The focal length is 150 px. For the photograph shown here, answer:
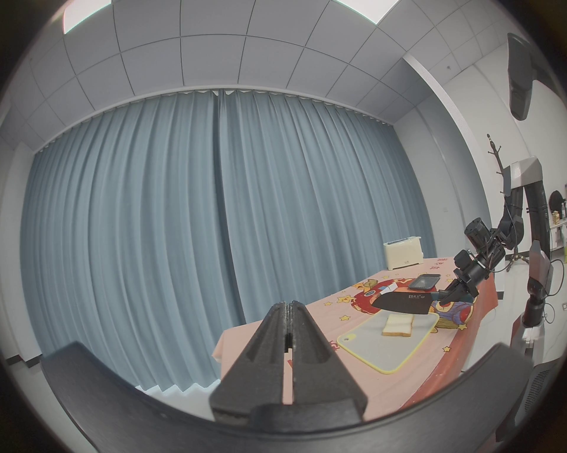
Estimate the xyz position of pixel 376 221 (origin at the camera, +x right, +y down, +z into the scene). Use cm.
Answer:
(106.9, -5.2, 160.4)

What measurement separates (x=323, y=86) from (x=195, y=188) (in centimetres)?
201.1

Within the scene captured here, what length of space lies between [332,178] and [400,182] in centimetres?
139.1

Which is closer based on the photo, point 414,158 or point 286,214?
point 286,214

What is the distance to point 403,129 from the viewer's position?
221.4 cm

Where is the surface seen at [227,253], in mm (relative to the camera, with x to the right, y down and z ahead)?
(-401, 201, 1059)

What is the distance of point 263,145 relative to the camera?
132.6 cm

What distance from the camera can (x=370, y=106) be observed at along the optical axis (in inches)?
76.31

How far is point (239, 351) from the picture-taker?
0.388 meters

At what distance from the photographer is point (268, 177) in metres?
1.284

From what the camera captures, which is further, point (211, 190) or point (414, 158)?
point (414, 158)

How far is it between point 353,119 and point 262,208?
6.667ft

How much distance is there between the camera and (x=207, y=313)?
92.6 centimetres

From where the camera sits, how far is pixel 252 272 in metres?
1.090

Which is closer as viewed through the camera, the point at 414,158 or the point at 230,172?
the point at 230,172

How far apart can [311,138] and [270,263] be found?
1382mm

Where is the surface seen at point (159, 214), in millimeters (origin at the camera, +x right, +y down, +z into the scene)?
(-912, -86, 940)

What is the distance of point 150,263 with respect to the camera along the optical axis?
0.883m

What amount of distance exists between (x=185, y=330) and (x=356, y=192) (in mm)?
2025

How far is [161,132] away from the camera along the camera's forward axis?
3.366 ft

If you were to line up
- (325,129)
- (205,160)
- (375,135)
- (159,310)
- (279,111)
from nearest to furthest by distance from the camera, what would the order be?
(159,310) → (205,160) → (279,111) → (325,129) → (375,135)

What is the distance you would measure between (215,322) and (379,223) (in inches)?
73.91

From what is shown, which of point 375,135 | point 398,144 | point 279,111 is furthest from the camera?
point 398,144
